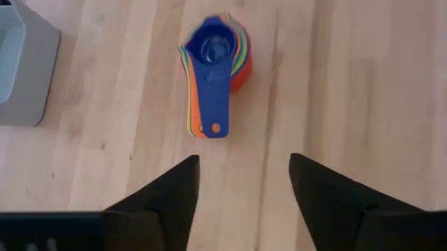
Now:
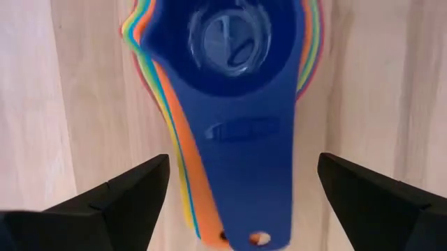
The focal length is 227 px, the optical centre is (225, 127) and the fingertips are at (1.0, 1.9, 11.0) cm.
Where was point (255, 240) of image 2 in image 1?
[214, 129]
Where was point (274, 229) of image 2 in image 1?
[222, 124]
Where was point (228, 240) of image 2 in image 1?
[203, 130]
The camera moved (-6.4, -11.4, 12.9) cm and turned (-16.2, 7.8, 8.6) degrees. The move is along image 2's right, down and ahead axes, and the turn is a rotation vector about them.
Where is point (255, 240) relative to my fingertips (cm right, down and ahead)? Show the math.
Match in image 1: (214, 129)
Lens distortion: small
With the camera's turn undone = (214, 129) rotated by (16.2, -7.8, -8.6) degrees = (177, 67)
Disparity in y = 67 − 240 = -173 px
Pixels from centre = 67 − 127 = -60 px
Depth = (focal length × move down − pixels from centre × move ahead) / disparity = (227 × (-11.4) − (-60) × 12.9) / (-173) = (-2587.8 − (-774)) / (-173) = -1813.8 / (-173) = 10.5 cm
Right of the camera = (x − centre x) × depth / focal length = (255 − 225) × 10.5 / 227 = 1.4 cm
Down from the camera = (y − centre y) × depth / focal length = (240 − 127) × 10.5 / 227 = 5.2 cm
Offset = (right, down, depth) − fingertips = (1.4, 5.2, 10.5) − (1.0, 1.9, 11.0) = (0.4, 3.3, -0.5) cm
Between the fingers? no
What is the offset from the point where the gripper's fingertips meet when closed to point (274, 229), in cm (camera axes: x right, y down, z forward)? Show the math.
Match in image 1: (222, 124)
Lens distortion: small
With the camera's turn undone = (222, 124) rotated by (16.2, -7.8, -8.6) degrees = (184, 60)
Disparity in y = 60 − 229 = -169 px
Pixels from centre = 60 − 127 = -67 px
Depth = (focal length × move down − pixels from centre × move ahead) / disparity = (227 × (-11.4) − (-67) × 12.9) / (-169) = (-2587.8 − (-864.3)) / (-169) = -1723.5 / (-169) = 10.2 cm
Right of the camera = (x − centre x) × depth / focal length = (274 − 225) × 10.2 / 227 = 2.2 cm
Down from the camera = (y − centre y) × depth / focal length = (229 − 127) × 10.2 / 227 = 4.6 cm
Offset = (right, down, depth) − fingertips = (2.2, 4.6, 10.2) − (1.0, 1.9, 11.0) = (1.2, 2.7, -0.8) cm
Between the fingers? no
